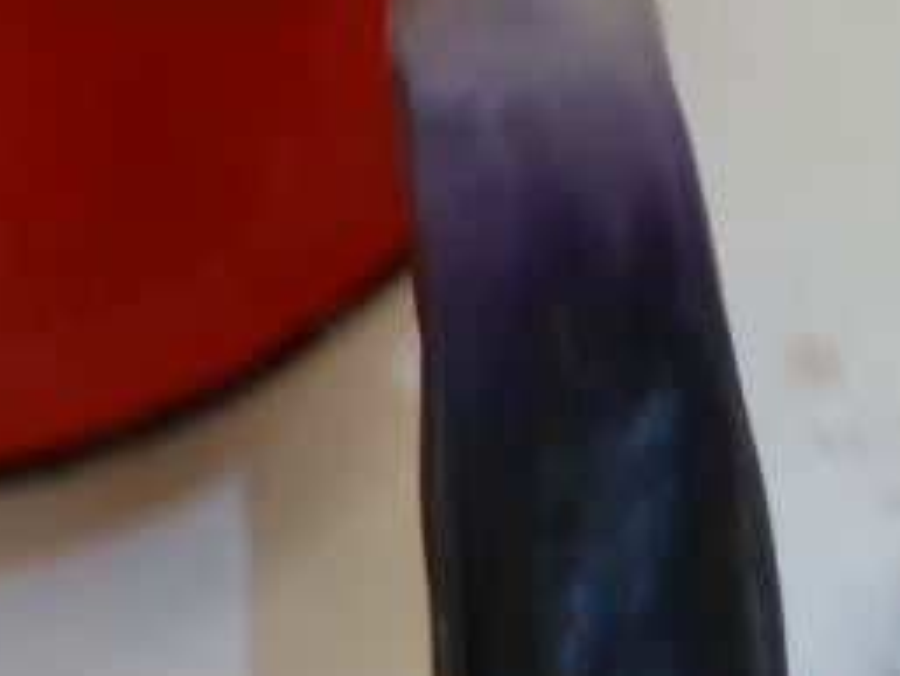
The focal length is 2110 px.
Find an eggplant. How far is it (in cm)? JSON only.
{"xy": [600, 555], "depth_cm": 15.3}
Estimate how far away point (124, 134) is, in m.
0.354
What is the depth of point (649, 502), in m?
0.153
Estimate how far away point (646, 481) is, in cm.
15.3
